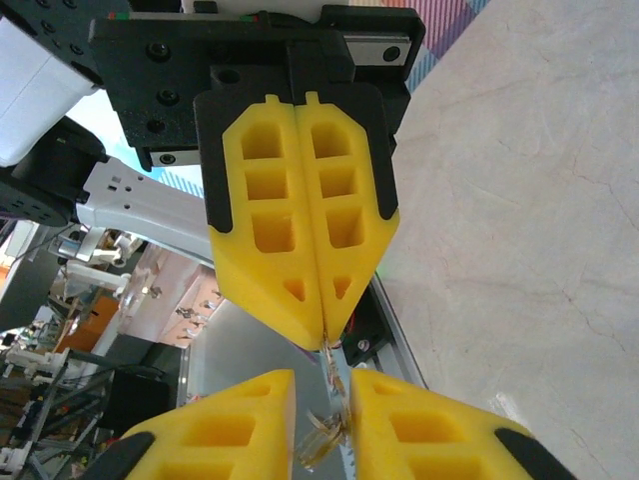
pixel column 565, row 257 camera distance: 329 millimeters.
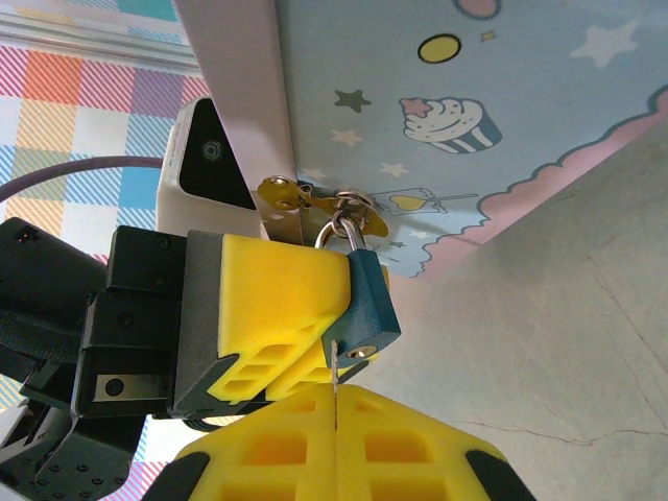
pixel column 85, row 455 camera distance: 219 millimeters.
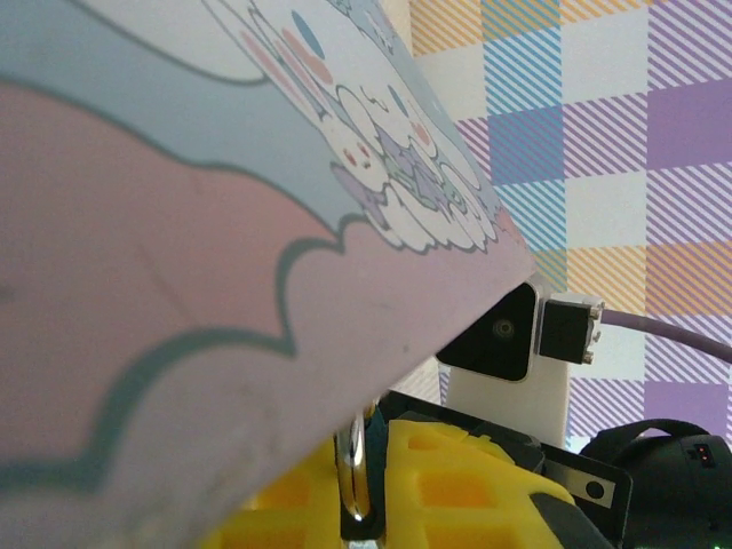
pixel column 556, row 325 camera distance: 177 millimeters.
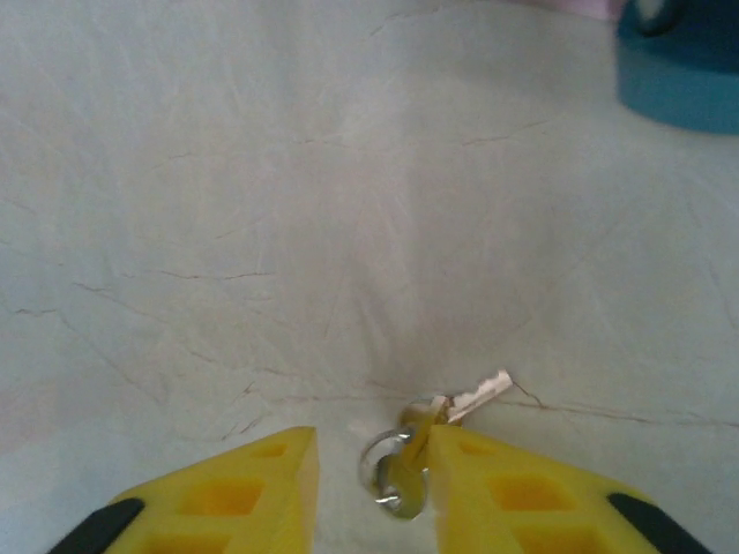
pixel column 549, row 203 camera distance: 86 millimeters.
